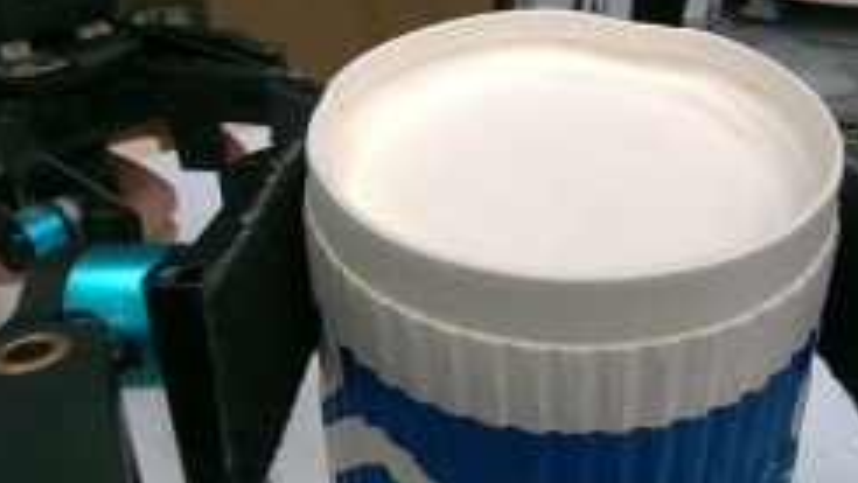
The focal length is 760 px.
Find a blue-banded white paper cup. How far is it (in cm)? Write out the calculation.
Location: (576, 166)
Opposite edges: (327, 332), (810, 332)
Size in the image = 810 − 327 = 483 px
Physical size ≈ 5.3 cm
Depth = focal length × physical size / size in the image = 760 × 5.3 / 483 = 8.3 cm
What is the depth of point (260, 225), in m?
0.083
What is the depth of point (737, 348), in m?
0.073
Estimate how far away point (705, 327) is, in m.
0.071
